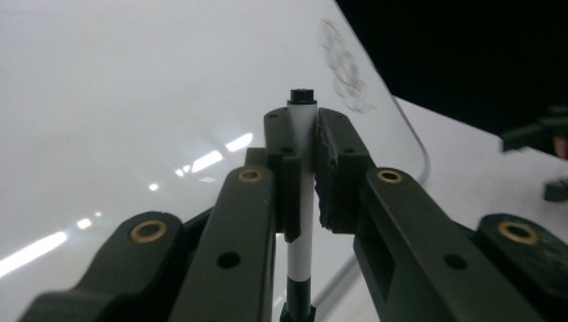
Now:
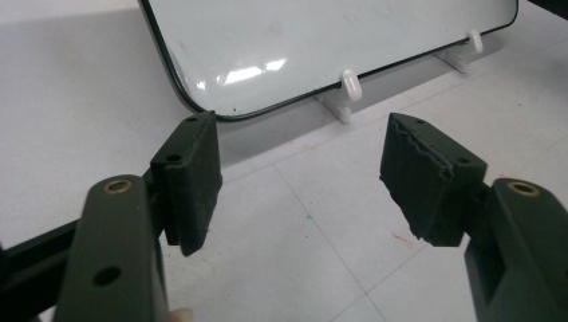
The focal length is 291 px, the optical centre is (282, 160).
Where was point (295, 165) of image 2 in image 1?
out of view
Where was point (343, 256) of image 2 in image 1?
out of view
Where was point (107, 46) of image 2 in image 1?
out of view
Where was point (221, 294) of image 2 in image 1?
out of view
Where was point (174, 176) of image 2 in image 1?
on the gripper
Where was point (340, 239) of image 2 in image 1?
out of view
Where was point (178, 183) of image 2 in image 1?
on the gripper
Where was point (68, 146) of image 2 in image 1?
out of view
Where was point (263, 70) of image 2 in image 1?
out of view
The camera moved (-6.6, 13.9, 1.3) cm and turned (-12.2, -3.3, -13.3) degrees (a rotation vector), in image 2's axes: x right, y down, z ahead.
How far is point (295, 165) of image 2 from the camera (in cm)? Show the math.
In image 1: out of view, so can't triangulate
Estimated depth ≈ 18.8 cm
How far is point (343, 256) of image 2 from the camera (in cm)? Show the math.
In image 1: out of view, so can't triangulate
Estimated depth ≈ 15.5 cm
